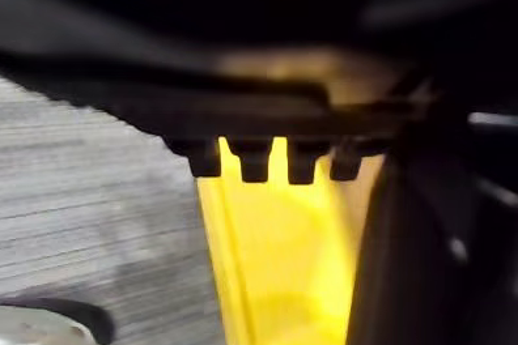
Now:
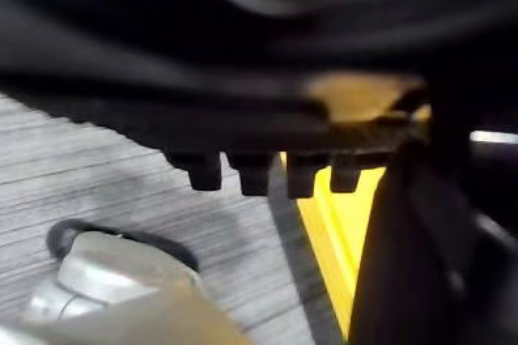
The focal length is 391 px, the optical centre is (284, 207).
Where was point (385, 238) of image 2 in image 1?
on the gripper
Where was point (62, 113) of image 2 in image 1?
on the gripper
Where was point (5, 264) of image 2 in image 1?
out of view
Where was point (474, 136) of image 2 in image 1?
moved
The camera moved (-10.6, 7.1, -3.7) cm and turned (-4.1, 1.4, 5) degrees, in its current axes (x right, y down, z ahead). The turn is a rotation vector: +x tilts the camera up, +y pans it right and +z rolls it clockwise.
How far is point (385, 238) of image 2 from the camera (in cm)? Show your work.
Same point in image 1: it moves with the camera, so can't triangulate
Depth by eye ≈ 5.7 cm
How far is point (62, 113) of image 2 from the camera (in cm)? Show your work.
Same point in image 1: it moves with the camera, so can't triangulate
Depth by eye ≈ 6.5 cm
